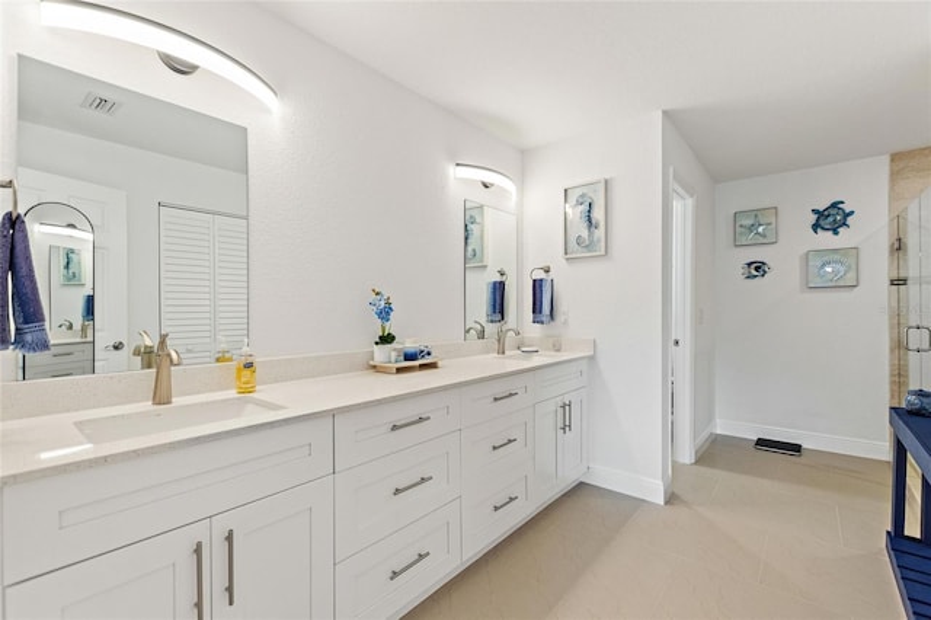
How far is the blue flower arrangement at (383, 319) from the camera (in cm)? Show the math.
Edges: (376, 289), (386, 344)
Real span: about 28.0 cm
Span in pixels = sqrt((386 - 376)^2 + (344 - 289)^2) = 56 px
Focal length: about 420 px
Depth = focal length * real span / span in pixels = 420 * 28.0 / 56 = 210.0 cm
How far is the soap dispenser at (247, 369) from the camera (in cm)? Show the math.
Edges: (245, 338), (246, 394)
Real span: about 20.5 cm
Span in pixels = sqrt((246 - 245)^2 + (394 - 338)^2) = 56 px
Depth = focal length * real span / span in pixels = 420 * 20.5 / 56 = 153.8 cm
